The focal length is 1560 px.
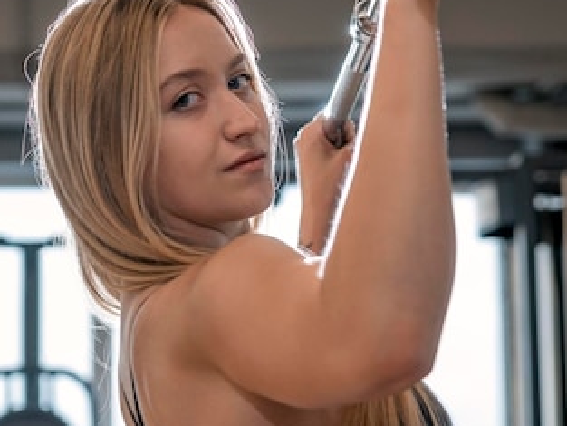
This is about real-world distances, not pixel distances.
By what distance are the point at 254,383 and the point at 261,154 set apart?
19cm

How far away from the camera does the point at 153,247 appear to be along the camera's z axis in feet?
3.63

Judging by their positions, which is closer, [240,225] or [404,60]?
[404,60]

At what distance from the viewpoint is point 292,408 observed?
1040 millimetres

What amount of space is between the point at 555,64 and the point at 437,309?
564 centimetres

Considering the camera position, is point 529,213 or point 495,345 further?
point 495,345

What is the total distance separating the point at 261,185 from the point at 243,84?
86 mm

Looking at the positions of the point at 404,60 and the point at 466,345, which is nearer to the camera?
the point at 404,60

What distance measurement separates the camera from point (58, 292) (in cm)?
791

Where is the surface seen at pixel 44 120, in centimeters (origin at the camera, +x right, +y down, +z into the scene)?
(-18, -7, 114)

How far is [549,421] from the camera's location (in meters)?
7.26

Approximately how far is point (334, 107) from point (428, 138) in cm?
40

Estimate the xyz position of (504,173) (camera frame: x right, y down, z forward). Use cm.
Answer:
(108, -20, 776)

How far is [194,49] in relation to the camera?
1.10 meters

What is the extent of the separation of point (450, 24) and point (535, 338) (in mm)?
1421

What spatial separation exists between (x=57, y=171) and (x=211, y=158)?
127 mm

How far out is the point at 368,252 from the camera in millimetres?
846

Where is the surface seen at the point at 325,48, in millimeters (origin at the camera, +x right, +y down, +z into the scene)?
(165, -651, 6178)

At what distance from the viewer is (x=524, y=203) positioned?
665cm

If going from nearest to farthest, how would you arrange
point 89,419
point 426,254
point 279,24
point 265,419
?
point 426,254 → point 265,419 → point 279,24 → point 89,419

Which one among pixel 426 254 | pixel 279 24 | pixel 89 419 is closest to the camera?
pixel 426 254

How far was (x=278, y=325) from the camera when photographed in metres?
0.92

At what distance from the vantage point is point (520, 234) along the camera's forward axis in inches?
265
